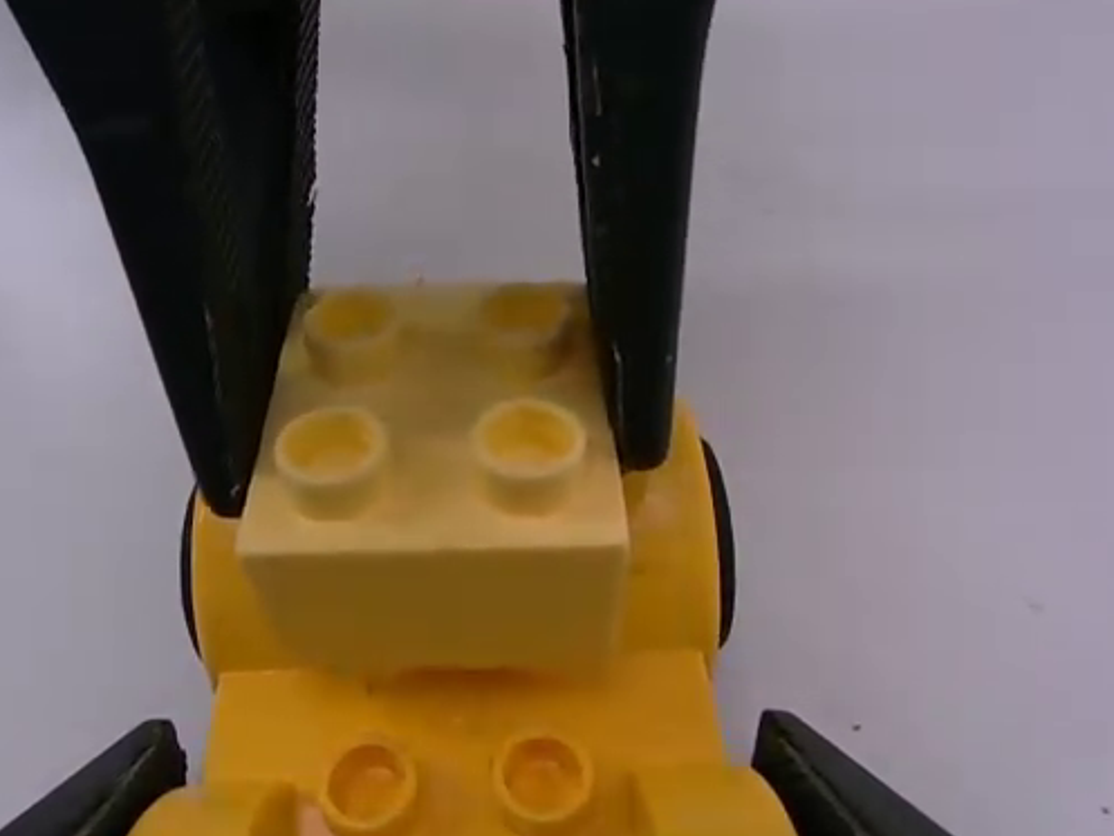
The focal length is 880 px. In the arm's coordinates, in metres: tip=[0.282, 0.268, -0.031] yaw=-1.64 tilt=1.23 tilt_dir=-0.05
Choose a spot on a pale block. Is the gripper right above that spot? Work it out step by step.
Pale block: at (435, 438)
Going straight down, the gripper lands at: (470, 767)
Gap right in the image: about -0.001 m
Gap up in the image: about 0.016 m
Image right, in the arm's axes = (cos(yaw), sin(yaw)) = (cos(-1.64), sin(-1.64)) = (-0.069, -0.998)
Image up, in the arm's axes = (-sin(yaw), cos(yaw)) = (0.998, -0.069)
Move = gap right * image right + gap up * image up = -0.001 * (-0.069, -0.998) + 0.016 * (0.998, -0.069) = (0.016, 0.000) m
New position = tip + move = (0.282, 0.268) + (0.016, 0.000) = (0.298, 0.268) m
Distance to move = sqrt(0.016^2 + 0.000^2) = 0.016 m
Lined up (within 0.02 m)? 0.016 < 0.02, so yes
